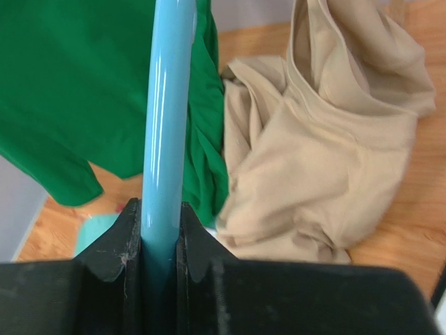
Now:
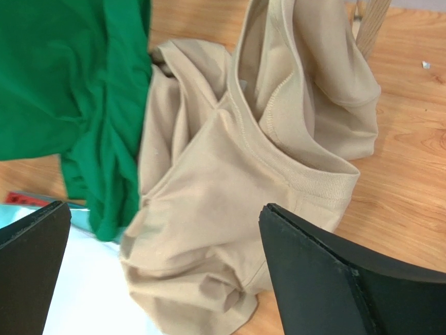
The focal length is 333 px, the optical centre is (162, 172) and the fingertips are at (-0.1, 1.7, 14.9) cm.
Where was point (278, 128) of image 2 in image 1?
[335, 91]
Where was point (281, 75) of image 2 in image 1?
[328, 51]
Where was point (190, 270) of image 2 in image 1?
[281, 232]
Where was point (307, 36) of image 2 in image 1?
[343, 19]
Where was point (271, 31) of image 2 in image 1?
[313, 20]
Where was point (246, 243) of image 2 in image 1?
[327, 201]
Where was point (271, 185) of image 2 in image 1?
[340, 146]
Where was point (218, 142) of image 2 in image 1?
[288, 121]
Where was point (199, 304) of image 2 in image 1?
[294, 257]
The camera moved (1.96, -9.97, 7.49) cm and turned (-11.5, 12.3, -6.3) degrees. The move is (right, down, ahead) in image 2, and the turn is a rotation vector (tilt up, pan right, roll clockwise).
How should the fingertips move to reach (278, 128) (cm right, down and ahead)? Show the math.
In image 1: (335, 91)
Lens distortion: small
Without the rotation = (335, 91) rotated by (11.5, -12.3, 6.3) degrees = (271, 42)
Disparity in y = 42 − 128 = -86 px
Pixels from centre = 42 − 172 = -130 px
Depth = (focal length × move down − pixels from centre × move ahead) / disparity = (333 × (-9.97) − (-130) × 7.49) / (-86) = (-3320.01 − (-973.7)) / (-86) = -2346.31 / (-86) = 27.3 cm
Right of the camera = (x − centre x) × depth / focal length = (278 − 162) × 27.3 / 333 = 9.5 cm
Down from the camera = (y − centre y) × depth / focal length = (128 − 172) × 27.3 / 333 = -3.6 cm
Offset = (right, down, depth) − fingertips = (9.5, -3.6, 27.3) − (-0.1, 1.7, 14.9) = (9.6, -5.3, 12.4) cm
If I closed now, would that point be between the fingertips? no
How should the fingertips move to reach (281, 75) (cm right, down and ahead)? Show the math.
In image 1: (328, 51)
Lens distortion: small
Without the rotation = (328, 51) rotated by (11.5, -12.3, 6.3) degrees = (272, -1)
Disparity in y = -1 − 75 = -76 px
Pixels from centre = -1 − 172 = -173 px
Depth = (focal length × move down − pixels from centre × move ahead) / disparity = (333 × (-9.97) − (-173) × 7.49) / (-76) = (-3320.01 − (-1295.77)) / (-76) = -2024.24 / (-76) = 26.6 cm
Right of the camera = (x − centre x) × depth / focal length = (281 − 162) × 26.6 / 333 = 9.5 cm
Down from the camera = (y − centre y) × depth / focal length = (75 − 172) × 26.6 / 333 = -7.7 cm
Offset = (right, down, depth) − fingertips = (9.5, -7.7, 26.6) − (-0.1, 1.7, 14.9) = (9.6, -9.4, 11.7) cm
If I closed now, would that point be between the fingertips? no
